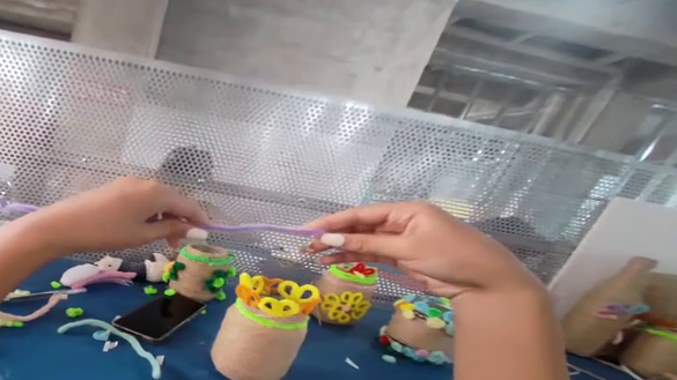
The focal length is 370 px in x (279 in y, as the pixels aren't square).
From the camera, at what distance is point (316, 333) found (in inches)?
23.77

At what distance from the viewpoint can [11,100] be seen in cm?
53.1

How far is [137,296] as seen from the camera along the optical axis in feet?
1.66

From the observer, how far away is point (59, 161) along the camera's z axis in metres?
0.57

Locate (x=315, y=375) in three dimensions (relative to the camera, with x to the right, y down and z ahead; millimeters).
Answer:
(-15, 303, 448)

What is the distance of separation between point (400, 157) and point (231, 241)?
0.38 m

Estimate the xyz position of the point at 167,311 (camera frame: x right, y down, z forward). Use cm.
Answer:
(-27.5, 27.7, 56.8)

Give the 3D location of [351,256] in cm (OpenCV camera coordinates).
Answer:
(1.2, 6.9, 31.7)

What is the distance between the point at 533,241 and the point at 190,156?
0.75m

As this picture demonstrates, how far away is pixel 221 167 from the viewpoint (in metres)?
0.70

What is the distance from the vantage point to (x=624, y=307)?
0.94m

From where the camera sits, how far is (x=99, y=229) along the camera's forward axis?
18.5cm

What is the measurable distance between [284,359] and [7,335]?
318mm

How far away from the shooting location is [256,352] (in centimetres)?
35.1

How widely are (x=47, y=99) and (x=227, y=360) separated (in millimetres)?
636

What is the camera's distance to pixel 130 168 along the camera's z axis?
0.62m

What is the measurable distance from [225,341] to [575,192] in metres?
0.84
